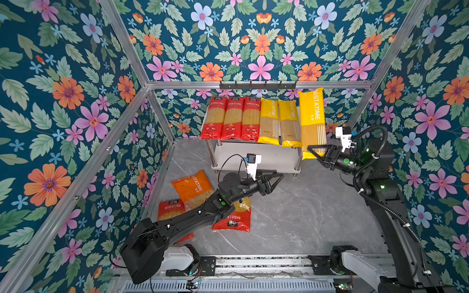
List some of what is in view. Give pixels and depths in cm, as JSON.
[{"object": "black hook rail", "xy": [236, 87], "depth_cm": 93.8}]
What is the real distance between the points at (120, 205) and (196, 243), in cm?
38.6
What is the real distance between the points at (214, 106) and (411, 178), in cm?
91.7
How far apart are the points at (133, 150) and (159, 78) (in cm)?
39.6
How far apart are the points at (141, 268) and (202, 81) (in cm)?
84.5
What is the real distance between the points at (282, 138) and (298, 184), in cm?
39.9
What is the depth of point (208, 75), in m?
0.922
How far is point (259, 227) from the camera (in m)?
0.863
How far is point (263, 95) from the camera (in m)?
1.019
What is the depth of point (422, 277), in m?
0.371
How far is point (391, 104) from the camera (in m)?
0.849
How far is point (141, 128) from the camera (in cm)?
95.3
